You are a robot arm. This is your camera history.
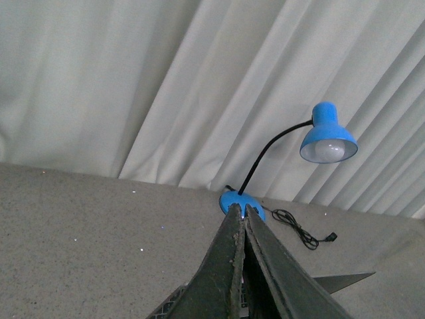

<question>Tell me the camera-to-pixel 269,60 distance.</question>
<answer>Roughly 58.1 cm.</answer>
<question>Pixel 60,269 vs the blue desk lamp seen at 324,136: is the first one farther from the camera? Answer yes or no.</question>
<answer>no</answer>
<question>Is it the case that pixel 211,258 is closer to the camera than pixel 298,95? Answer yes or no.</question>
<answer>yes</answer>
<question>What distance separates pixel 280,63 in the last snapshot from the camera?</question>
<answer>That's 61.2 cm.</answer>
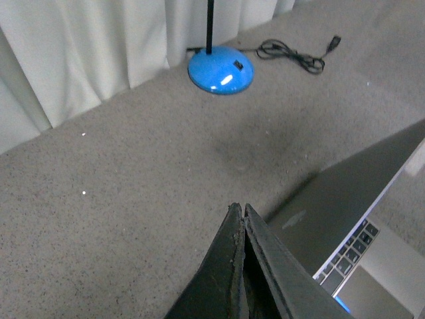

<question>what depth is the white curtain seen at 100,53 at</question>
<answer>Close to 43.8 cm.</answer>
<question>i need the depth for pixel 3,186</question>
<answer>40.3 cm or so.</answer>
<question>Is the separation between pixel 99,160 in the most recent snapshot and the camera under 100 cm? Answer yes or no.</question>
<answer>yes</answer>
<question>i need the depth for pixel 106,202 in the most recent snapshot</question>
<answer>Roughly 40.2 cm.</answer>
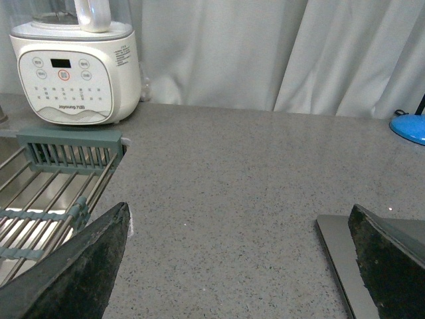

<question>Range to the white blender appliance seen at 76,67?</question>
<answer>It's roughly 46.2 cm from the lens.</answer>
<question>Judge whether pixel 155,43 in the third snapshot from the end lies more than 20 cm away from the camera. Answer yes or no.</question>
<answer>yes</answer>
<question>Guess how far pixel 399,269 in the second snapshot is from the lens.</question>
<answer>About 37.3 cm.</answer>
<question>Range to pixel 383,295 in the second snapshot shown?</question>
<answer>Approximately 35.3 cm.</answer>
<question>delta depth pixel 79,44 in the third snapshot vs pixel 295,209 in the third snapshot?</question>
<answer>6.7 cm farther.</answer>
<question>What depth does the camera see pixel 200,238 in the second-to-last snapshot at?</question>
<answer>Somewhere near 38.4 cm.</answer>
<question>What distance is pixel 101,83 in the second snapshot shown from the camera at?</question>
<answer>About 48.2 cm from the camera.</answer>
